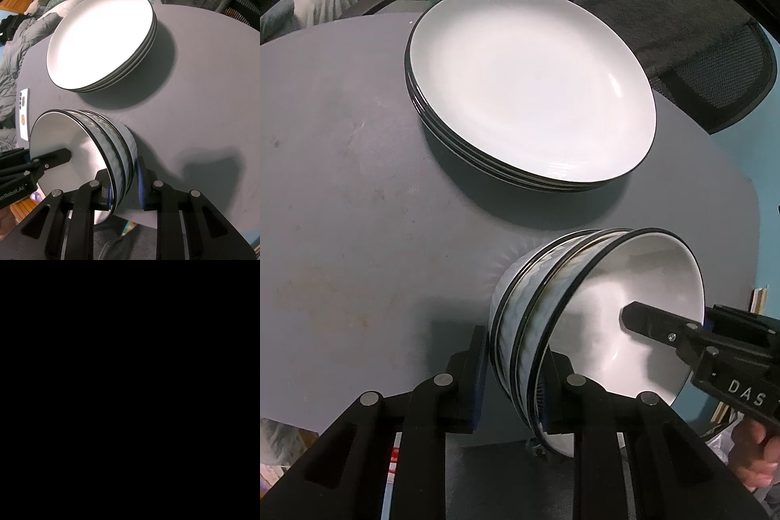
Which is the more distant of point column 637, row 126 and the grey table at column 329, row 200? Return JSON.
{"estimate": "point column 637, row 126"}
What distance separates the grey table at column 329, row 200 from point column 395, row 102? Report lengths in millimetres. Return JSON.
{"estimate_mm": 78}
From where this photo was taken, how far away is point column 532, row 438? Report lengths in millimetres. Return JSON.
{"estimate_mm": 180}
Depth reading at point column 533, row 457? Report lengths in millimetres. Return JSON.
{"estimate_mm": 184}
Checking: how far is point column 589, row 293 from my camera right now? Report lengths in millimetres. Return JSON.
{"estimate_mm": 148}
